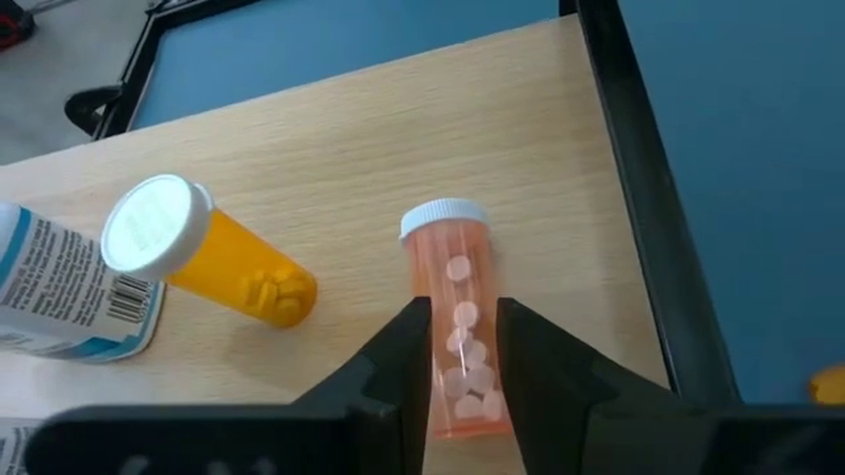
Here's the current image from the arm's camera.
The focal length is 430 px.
lateral/vertical alignment correction for the pink bottle seen at (444,224)
Measure in m. No need to be exact. -> 0.00 metres to the left / 0.02 metres up
Should you shift left or right to be lined up with the white-capped bottle seen at (77,309)? -> left
Tell me whether the jaws would still fall short of the pink bottle seen at (444,224) once pushed 0.01 metres along their axis. -> yes
